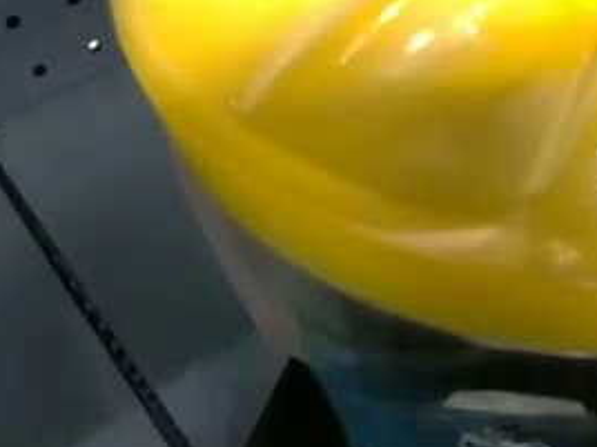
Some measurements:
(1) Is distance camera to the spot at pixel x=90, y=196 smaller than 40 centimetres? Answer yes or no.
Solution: Yes.
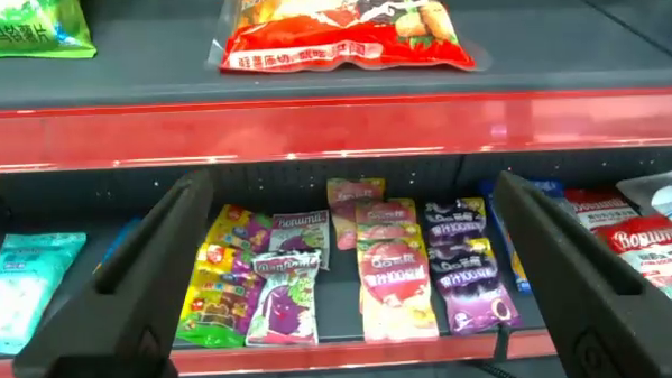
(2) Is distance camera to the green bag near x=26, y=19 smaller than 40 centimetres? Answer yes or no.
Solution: Yes.
